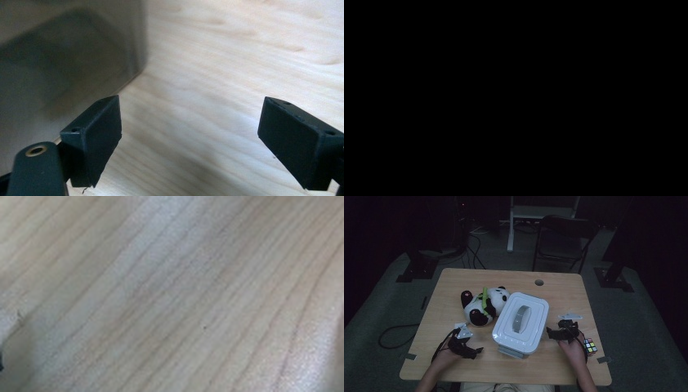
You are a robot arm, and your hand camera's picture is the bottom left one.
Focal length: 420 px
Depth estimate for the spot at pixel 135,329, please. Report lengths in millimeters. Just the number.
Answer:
101
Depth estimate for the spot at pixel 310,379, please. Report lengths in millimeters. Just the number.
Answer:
97
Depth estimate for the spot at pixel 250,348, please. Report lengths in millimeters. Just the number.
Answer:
100
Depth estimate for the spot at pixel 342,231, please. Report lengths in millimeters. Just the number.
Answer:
113
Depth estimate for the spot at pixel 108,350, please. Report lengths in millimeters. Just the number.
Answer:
98
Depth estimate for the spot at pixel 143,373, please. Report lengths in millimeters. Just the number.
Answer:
97
